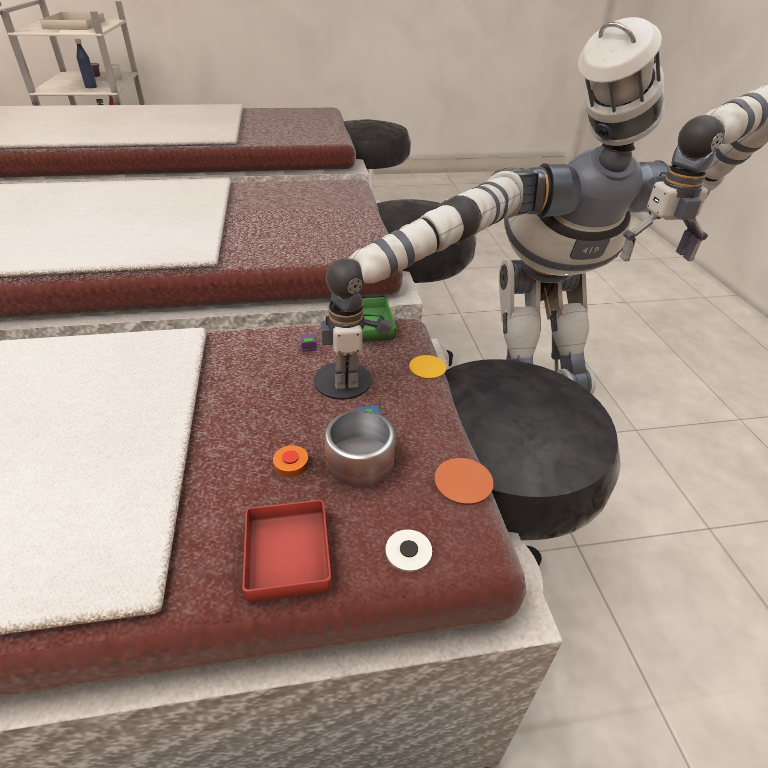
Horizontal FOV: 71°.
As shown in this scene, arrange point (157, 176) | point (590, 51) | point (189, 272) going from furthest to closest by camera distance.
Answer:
point (157, 176), point (189, 272), point (590, 51)

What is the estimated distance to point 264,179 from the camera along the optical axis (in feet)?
7.850

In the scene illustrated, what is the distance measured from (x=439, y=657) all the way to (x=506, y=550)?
187mm

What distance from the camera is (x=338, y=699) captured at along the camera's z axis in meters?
0.823

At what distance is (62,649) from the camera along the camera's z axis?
69.3cm

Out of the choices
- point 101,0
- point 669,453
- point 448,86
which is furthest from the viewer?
point 448,86

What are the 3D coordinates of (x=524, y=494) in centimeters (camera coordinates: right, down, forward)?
(24.6, 19.4, 93.7)

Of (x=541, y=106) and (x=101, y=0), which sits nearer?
(x=101, y=0)

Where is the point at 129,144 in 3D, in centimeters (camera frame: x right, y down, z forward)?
(-108.5, -102.1, 228.0)

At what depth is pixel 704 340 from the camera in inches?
100.11

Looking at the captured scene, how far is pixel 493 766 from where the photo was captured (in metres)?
1.201

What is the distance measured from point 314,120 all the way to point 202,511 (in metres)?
2.414

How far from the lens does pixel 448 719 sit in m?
0.960

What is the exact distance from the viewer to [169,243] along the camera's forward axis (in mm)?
1542

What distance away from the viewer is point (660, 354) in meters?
2.445

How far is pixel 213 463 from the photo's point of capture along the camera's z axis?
934 millimetres

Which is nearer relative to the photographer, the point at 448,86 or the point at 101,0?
the point at 101,0

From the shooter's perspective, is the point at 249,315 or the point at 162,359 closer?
the point at 162,359

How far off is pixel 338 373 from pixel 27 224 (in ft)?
4.029

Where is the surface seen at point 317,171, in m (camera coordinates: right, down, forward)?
(-0.304, -0.973, 2.448)

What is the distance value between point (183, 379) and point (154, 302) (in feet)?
1.664

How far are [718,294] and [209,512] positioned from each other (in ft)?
9.824

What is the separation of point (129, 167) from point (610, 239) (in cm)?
200.2
